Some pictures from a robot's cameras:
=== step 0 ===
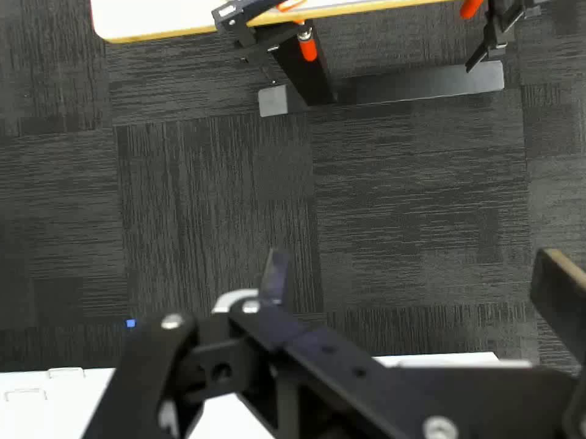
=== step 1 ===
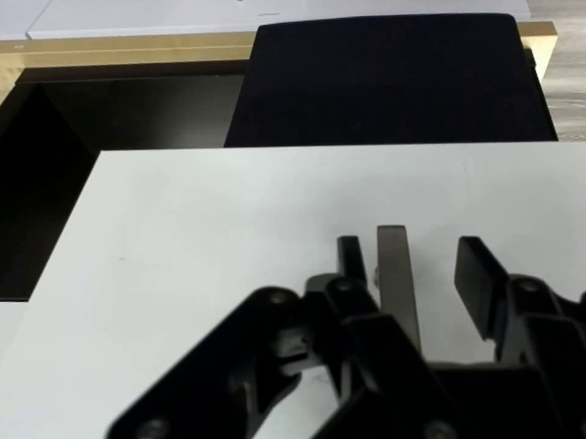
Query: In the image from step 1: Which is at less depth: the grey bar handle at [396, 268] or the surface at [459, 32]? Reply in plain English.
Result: It looks like the grey bar handle at [396, 268] is nearer.
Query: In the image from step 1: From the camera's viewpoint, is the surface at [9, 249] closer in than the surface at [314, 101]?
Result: Nope.
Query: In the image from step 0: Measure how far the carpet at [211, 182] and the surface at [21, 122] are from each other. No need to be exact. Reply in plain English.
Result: Straight line: 62 centimetres.
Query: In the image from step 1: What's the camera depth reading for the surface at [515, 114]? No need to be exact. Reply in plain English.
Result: Depth: 43 centimetres.
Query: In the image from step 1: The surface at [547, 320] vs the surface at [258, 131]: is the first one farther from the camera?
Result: Nope.
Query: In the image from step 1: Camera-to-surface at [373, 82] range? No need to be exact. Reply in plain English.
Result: It's 48 centimetres away.
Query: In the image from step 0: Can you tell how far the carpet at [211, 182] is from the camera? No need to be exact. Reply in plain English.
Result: It's about 136 centimetres away.
